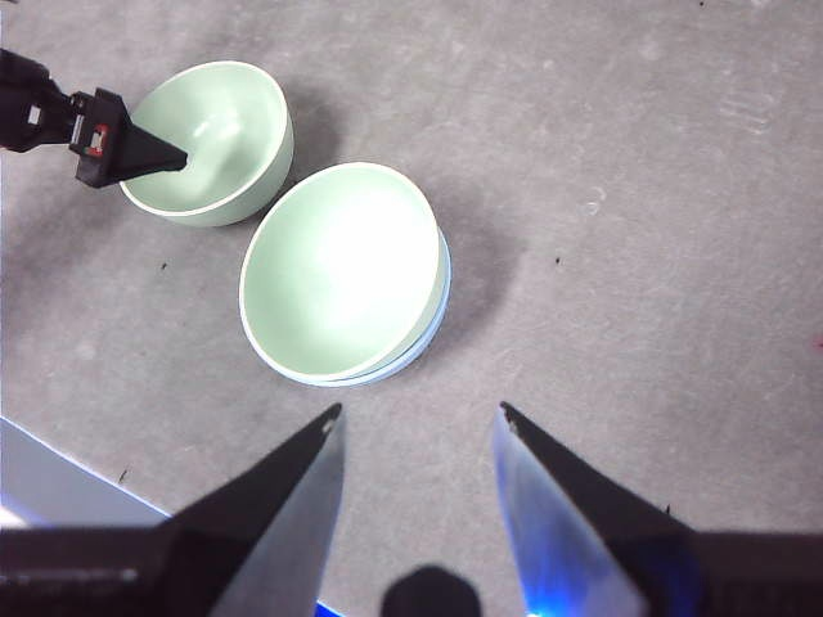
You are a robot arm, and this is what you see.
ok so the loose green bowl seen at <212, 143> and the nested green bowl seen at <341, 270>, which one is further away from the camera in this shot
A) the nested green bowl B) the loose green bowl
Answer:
B) the loose green bowl
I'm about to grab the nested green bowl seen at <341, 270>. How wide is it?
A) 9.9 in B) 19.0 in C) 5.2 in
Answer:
C) 5.2 in
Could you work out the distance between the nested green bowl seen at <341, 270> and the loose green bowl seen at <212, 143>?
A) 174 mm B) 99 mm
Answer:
A) 174 mm
